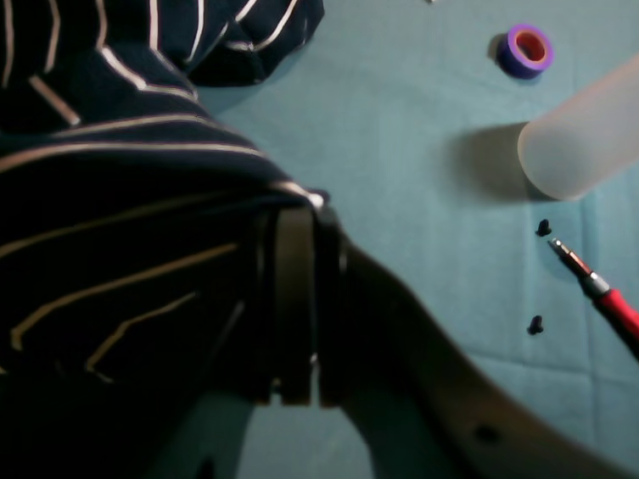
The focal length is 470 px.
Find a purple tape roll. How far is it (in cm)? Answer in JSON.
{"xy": [526, 53], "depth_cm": 45.5}
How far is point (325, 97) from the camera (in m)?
0.37
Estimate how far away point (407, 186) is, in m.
0.37
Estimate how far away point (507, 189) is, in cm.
40.3
